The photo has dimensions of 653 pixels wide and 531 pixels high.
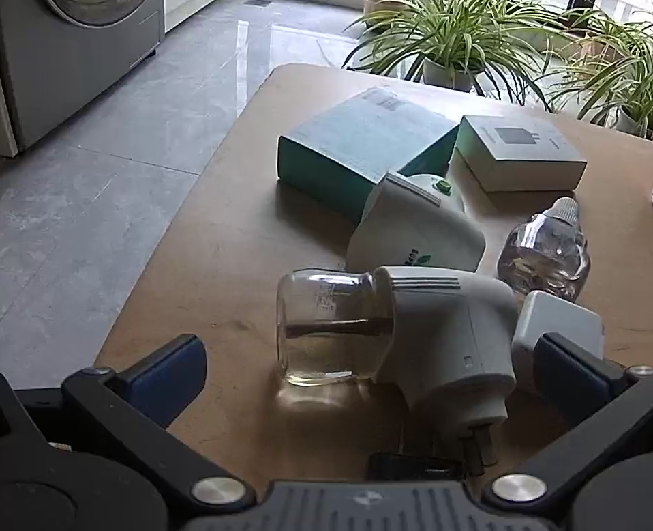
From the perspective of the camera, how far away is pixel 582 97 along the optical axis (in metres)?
1.018

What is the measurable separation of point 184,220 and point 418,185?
0.421 ft

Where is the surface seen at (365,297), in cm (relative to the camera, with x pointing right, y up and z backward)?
(1.4, -1.1, -18.2)

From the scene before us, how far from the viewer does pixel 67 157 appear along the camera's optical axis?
35.40 inches

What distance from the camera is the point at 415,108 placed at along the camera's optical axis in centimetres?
31.9

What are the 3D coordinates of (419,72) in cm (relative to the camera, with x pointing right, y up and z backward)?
(22.7, 47.7, -118.5)

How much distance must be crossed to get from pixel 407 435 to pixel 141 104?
106.9 centimetres

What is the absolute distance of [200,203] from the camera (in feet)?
0.921

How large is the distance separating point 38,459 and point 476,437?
0.144 metres

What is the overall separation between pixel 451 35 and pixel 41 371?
1032 mm

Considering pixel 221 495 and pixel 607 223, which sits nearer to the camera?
pixel 221 495

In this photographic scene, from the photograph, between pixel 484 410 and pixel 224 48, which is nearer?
pixel 484 410

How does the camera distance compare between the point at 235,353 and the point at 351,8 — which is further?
the point at 351,8

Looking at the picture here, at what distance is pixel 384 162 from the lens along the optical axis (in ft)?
0.891

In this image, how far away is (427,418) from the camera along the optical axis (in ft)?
0.577

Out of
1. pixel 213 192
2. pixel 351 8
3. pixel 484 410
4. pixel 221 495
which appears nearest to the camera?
pixel 221 495

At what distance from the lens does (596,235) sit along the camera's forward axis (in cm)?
29.4

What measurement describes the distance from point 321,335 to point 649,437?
0.422ft

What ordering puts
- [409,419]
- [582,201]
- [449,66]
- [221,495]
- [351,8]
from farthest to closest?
1. [351,8]
2. [449,66]
3. [582,201]
4. [409,419]
5. [221,495]

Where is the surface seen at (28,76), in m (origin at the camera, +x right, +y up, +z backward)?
(-0.569, 0.338, -0.792)

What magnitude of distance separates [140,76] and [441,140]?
3.543ft

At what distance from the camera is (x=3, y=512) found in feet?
0.170

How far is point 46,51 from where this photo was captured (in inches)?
31.77
